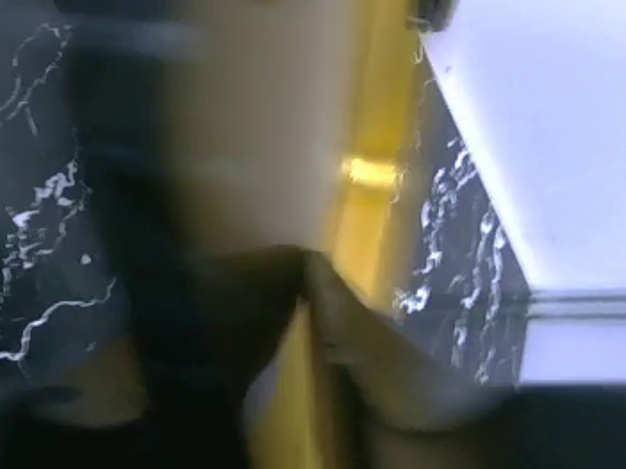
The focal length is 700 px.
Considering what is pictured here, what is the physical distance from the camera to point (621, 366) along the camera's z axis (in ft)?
2.69

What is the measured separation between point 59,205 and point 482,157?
55.1 centimetres

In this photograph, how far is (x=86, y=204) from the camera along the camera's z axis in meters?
0.32

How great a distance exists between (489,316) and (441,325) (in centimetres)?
12.6

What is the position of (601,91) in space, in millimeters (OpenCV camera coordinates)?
(274, -136, 670)

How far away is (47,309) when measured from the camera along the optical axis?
29.7cm

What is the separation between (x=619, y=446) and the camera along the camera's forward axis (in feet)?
0.11

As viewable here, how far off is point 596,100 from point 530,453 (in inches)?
27.99

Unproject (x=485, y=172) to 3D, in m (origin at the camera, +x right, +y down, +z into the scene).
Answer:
(0.188, -0.069, 0.774)

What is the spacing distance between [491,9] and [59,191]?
474mm

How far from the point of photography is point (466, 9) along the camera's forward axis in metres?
0.65

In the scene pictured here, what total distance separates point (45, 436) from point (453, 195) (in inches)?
26.55

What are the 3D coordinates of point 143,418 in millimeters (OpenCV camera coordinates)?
(-16, 17, 67)

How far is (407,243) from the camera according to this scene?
60.0 centimetres

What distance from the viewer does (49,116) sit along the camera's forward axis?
303 millimetres

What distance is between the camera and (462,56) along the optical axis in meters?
0.69

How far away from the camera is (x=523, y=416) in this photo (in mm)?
34
